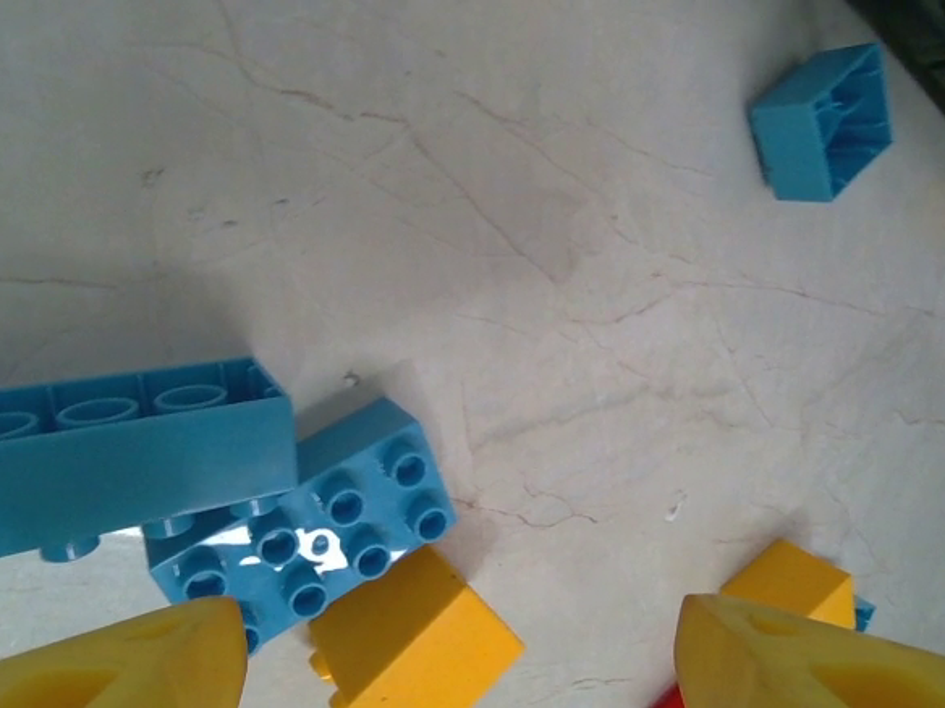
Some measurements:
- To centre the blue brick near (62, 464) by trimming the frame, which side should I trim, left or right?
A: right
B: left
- A
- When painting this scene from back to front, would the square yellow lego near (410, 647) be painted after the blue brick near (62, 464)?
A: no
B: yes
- A
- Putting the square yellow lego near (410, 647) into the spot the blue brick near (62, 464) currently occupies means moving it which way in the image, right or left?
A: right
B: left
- B
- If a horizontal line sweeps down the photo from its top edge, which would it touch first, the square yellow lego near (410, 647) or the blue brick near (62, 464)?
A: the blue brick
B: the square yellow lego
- A
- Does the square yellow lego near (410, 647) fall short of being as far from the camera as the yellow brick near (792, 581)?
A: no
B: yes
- B
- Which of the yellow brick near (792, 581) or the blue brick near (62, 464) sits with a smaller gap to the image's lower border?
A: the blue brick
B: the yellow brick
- B
